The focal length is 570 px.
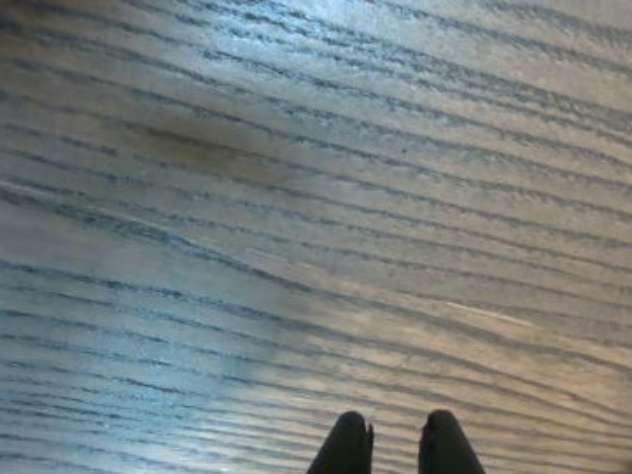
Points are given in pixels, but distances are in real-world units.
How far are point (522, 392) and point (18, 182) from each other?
139 millimetres

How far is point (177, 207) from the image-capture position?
0.379ft

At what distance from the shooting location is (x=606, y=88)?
126mm

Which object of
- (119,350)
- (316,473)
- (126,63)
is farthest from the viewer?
(119,350)

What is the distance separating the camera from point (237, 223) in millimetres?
120

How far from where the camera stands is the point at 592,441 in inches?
7.22

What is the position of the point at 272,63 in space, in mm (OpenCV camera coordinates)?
(-8, -32, 107)

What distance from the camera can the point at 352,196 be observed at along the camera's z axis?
0.123m

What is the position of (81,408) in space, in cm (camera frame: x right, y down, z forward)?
(-5.0, 3.7, 13.0)

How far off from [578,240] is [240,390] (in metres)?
0.094

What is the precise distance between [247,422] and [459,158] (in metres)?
0.082

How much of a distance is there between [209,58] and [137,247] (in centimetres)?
4.0

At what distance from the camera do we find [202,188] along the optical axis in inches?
4.52

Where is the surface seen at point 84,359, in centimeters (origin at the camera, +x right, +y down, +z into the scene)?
(-4.8, 2.6, 12.5)

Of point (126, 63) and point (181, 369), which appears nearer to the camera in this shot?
point (126, 63)

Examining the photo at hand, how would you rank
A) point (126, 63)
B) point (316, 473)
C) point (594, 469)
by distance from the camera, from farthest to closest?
point (594, 469)
point (126, 63)
point (316, 473)

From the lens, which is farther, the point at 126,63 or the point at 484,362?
the point at 484,362

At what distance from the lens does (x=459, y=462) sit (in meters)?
0.072

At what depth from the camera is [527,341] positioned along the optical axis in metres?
0.155

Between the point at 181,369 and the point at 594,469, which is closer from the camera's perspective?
the point at 181,369

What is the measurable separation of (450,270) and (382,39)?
0.190 ft

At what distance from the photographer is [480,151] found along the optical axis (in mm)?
125

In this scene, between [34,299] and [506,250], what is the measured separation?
0.344 feet
